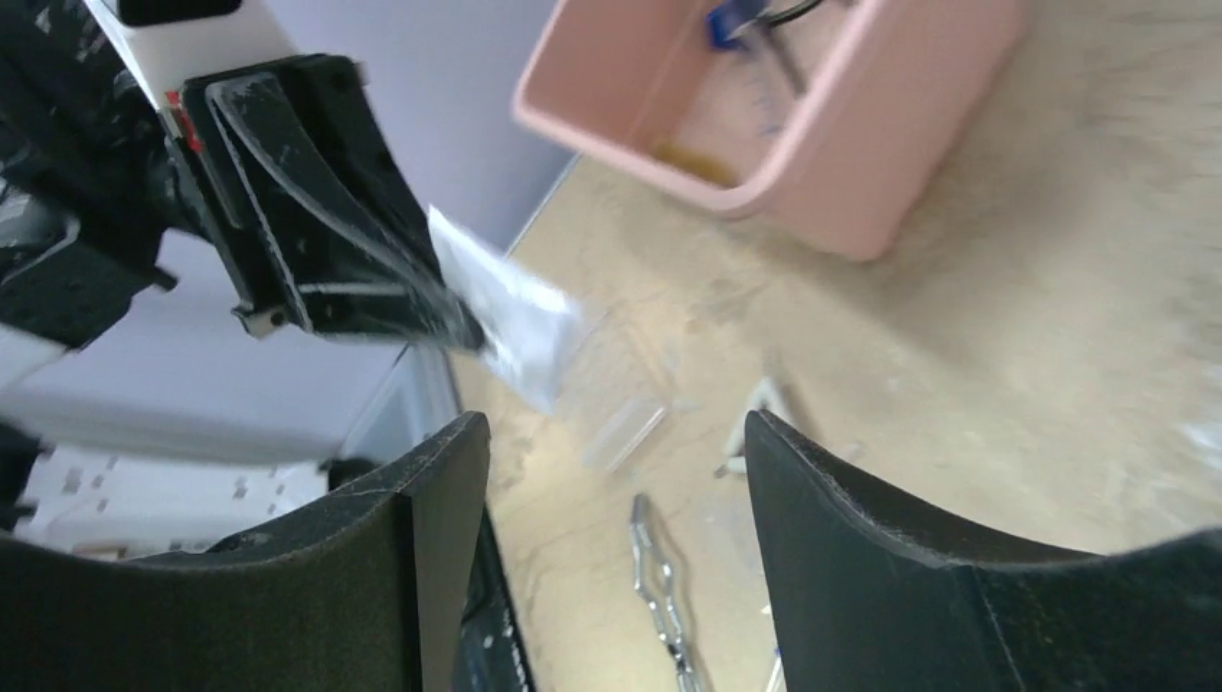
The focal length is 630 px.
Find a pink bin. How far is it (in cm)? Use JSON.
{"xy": [626, 87], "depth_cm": 51.5}
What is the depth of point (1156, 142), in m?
0.298
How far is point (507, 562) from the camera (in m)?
0.586
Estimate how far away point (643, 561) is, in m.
0.465
